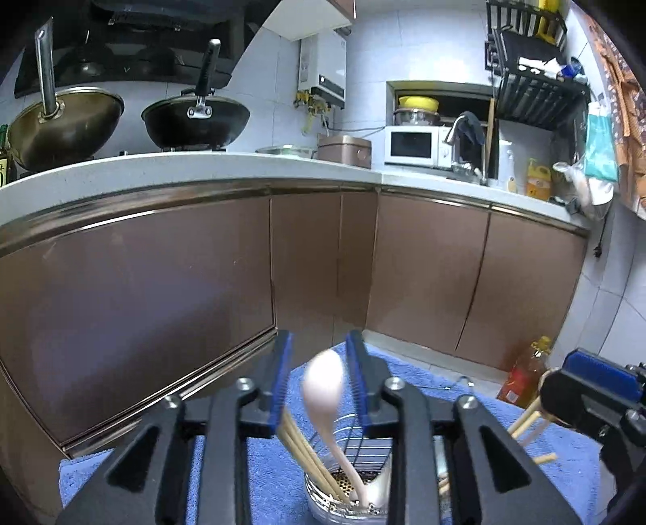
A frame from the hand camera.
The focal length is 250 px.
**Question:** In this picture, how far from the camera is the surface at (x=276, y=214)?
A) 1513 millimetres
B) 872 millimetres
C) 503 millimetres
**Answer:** C)

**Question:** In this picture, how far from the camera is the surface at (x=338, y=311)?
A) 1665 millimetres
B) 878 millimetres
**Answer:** B)

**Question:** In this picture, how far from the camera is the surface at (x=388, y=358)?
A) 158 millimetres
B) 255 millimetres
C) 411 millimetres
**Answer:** C)

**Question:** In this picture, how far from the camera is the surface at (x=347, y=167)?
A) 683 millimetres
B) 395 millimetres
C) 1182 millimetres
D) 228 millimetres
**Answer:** A)

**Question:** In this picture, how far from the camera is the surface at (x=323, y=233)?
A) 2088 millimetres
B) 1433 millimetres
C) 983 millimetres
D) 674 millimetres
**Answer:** D)

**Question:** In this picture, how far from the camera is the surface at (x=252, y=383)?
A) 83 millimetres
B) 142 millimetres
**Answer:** A)

